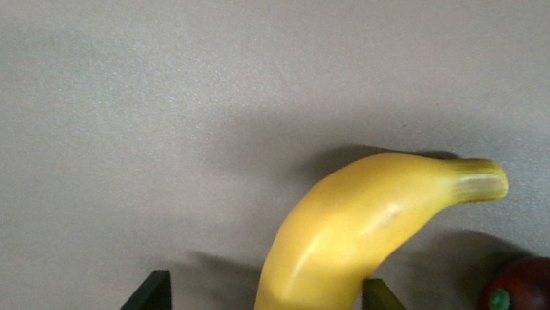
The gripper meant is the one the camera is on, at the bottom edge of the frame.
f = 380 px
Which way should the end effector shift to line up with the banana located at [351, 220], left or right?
Right
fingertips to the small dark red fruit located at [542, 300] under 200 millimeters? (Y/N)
Y
